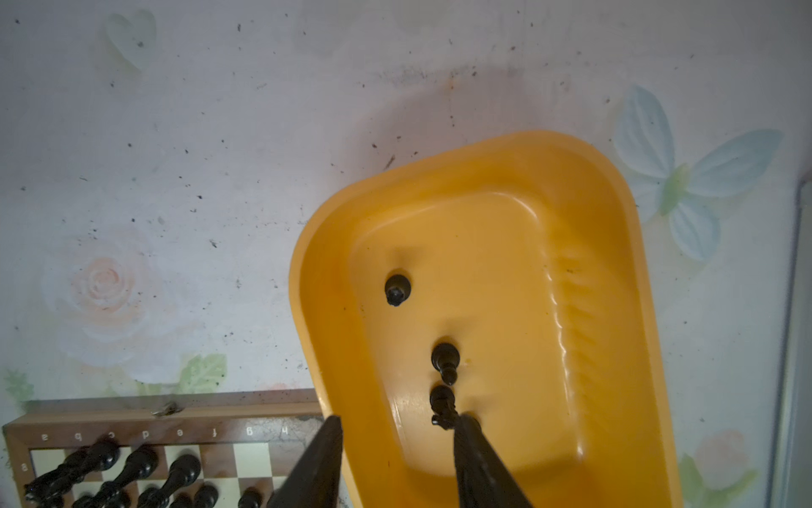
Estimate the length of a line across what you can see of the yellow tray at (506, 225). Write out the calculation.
Physical span ≈ 16.3 cm
Edges: (309, 366), (653, 311)
Span in the image = sqrt((653 - 309)^2 + (366 - 311)^2) = 348 px
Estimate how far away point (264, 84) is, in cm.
18.6
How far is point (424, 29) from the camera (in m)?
0.179
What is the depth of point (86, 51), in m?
0.186
